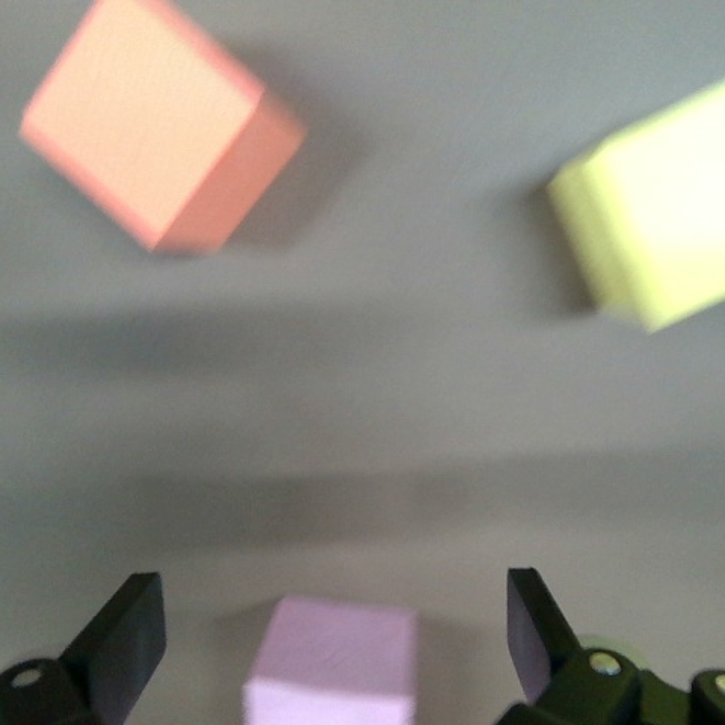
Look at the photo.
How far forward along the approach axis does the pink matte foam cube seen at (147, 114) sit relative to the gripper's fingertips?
The approach depth from the fingertips to the pink matte foam cube seen at (147, 114) is about 28 mm.
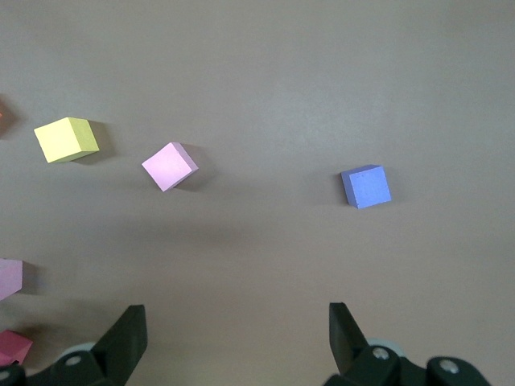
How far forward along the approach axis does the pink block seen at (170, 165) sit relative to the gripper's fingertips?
The approach depth from the fingertips to the pink block seen at (170, 165) is about 364 mm.
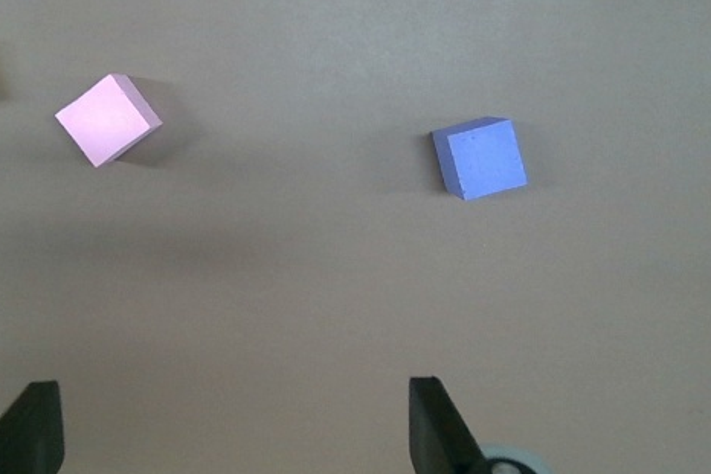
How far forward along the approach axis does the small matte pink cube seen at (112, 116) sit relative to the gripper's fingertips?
The approach depth from the fingertips to the small matte pink cube seen at (112, 116) is about 365 mm.
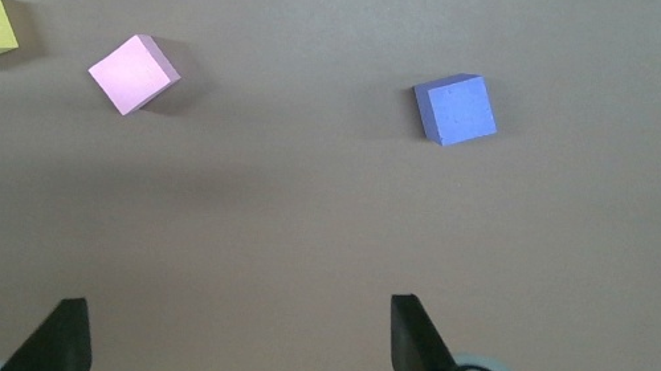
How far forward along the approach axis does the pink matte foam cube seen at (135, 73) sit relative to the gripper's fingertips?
The approach depth from the fingertips to the pink matte foam cube seen at (135, 73) is about 367 mm.
